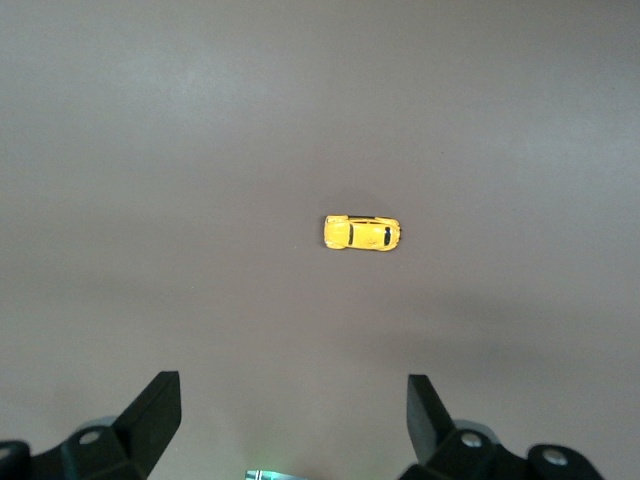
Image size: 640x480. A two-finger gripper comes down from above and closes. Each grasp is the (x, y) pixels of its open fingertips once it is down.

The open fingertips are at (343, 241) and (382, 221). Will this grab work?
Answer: No

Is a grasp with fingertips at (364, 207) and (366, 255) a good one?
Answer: Yes

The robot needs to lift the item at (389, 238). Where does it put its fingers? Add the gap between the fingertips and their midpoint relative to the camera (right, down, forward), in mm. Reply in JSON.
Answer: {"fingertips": [[361, 252], [364, 209]], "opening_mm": 62, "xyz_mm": [58, -14, 552]}

